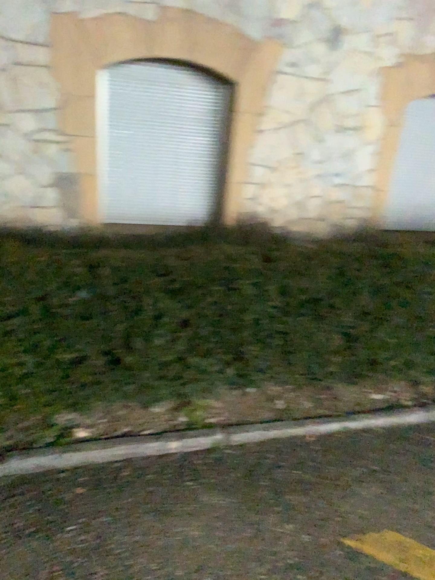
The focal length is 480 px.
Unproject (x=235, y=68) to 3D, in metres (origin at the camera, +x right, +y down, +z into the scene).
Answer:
(0.18, -2.08, 4.61)

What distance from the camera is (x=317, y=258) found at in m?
2.15

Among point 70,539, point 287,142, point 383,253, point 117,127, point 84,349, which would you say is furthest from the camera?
point 287,142

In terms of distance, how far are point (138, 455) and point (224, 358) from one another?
0.53 meters

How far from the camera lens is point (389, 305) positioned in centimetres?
215

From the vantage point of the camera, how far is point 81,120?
4469 mm

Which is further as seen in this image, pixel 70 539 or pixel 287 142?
pixel 287 142

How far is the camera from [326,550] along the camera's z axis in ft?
5.39

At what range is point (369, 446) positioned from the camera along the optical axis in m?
2.16

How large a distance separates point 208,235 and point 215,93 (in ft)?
6.06

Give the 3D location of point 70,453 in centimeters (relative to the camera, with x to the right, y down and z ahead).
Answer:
(-60, 69, 196)

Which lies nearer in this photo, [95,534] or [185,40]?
[95,534]

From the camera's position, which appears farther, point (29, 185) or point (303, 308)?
point (29, 185)

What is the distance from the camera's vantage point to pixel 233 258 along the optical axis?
2041mm

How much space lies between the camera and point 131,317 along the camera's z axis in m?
1.89

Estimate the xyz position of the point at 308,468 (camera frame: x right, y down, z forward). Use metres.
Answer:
(0.38, 0.78, 2.01)

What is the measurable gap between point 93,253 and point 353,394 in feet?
4.89

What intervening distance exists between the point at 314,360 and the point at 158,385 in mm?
703

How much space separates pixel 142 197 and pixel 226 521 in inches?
143

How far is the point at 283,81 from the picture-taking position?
4711 millimetres

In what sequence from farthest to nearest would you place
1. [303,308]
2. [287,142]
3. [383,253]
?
[287,142]
[383,253]
[303,308]

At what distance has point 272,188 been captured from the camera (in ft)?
16.1

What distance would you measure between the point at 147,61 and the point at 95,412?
3.54 meters
